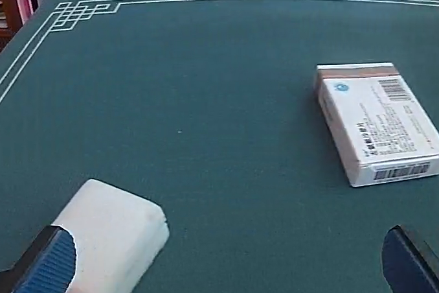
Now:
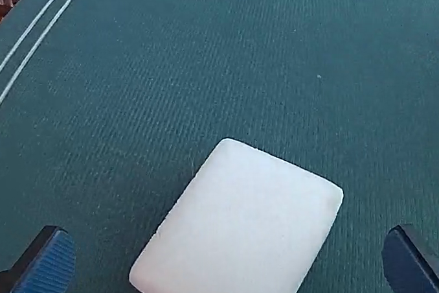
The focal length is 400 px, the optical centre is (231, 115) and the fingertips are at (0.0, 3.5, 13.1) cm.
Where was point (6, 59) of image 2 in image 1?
out of view
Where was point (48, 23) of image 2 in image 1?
out of view
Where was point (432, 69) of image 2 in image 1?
[285, 112]
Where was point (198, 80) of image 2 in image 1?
[106, 140]
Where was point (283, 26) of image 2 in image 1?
[172, 92]
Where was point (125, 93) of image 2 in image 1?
[47, 155]
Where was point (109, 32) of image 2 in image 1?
[42, 107]
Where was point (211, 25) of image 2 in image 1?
[118, 96]
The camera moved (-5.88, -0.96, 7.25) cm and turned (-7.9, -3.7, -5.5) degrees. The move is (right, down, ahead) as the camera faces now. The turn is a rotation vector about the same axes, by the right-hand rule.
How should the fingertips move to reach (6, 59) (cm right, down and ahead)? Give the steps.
Same point in image 1: out of view, so can't triangulate
Depth by eye ≈ 20.9 cm
Right of the camera ≈ -13.4 cm
Down from the camera ≈ -3.4 cm
Offset = (right, down, depth) − fingertips = (-13.4, -3.4, 20.9) − (0.0, 3.5, 13.1) = (-13.4, -6.9, 7.8) cm
Would the fingertips close on that exact spot? no
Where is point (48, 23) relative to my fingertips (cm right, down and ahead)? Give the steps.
Same point in image 1: out of view, so can't triangulate
Depth by eye ≈ 23.3 cm
Right of the camera ≈ -11.8 cm
Down from the camera ≈ -6.0 cm
Offset = (right, down, depth) − fingertips = (-11.8, -6.0, 23.3) − (0.0, 3.5, 13.1) = (-11.8, -9.5, 10.2) cm
Would the fingertips close on that exact spot? no
